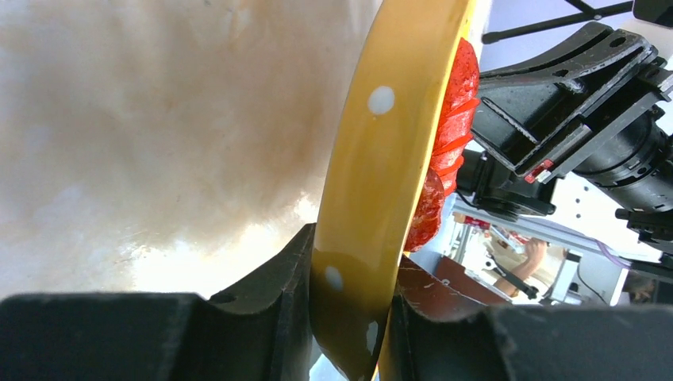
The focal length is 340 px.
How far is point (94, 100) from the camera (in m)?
0.101
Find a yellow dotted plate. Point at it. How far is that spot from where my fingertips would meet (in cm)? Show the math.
Where the fingertips would meet: at (342, 235), depth ≈ 14.9 cm
Yellow dotted plate: at (379, 162), depth ≈ 7.7 cm
Forward = object depth - fingertip depth = 7.7 - 14.9 = -7.2 cm
Right of the fingertips ≈ 0.8 cm
Down from the fingertips ≈ -2.6 cm
Total distance = sqrt(forward^2 + right^2 + down^2) = sqrt((-7.2)^2 + 0.8^2 + (-2.6)^2) = 7.7 cm
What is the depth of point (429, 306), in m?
0.068
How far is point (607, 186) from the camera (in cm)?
26.4
